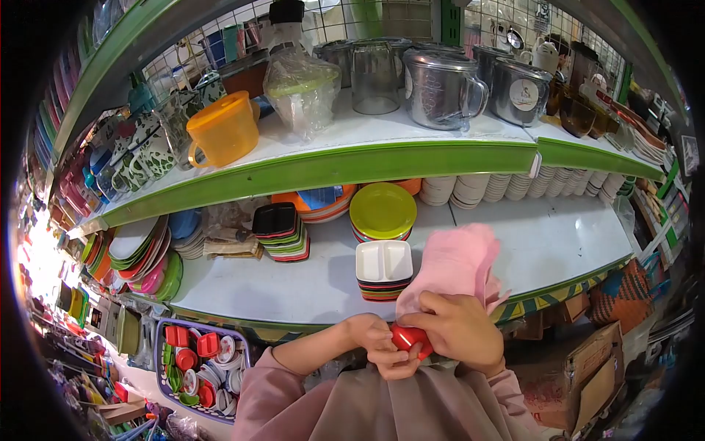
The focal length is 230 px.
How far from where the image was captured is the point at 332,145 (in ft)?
0.760

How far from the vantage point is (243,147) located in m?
0.245

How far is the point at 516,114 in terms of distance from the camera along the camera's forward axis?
23.1 cm

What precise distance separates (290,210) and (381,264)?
224 mm

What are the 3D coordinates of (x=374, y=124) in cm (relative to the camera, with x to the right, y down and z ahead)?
(1.5, -11.5, 25.1)

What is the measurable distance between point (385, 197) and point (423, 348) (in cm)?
31.8

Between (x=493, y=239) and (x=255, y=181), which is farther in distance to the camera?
(x=493, y=239)

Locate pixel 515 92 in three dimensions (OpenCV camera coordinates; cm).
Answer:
(19.6, -16.5, 20.2)

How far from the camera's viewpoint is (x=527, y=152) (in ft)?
0.710

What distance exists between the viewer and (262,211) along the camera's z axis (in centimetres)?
46.5

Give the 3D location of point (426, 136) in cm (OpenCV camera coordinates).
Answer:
(7.0, -9.3, 22.7)

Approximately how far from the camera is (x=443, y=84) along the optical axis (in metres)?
0.202

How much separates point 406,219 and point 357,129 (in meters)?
0.279

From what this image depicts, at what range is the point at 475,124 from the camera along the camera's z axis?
0.792ft

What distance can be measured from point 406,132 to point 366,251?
0.234 m

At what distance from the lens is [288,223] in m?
0.451

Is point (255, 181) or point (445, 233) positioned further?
point (445, 233)

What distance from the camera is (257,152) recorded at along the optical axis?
245 millimetres

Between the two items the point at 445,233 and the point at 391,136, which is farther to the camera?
the point at 445,233

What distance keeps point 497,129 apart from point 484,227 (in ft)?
0.565

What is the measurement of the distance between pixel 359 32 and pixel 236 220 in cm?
53.7
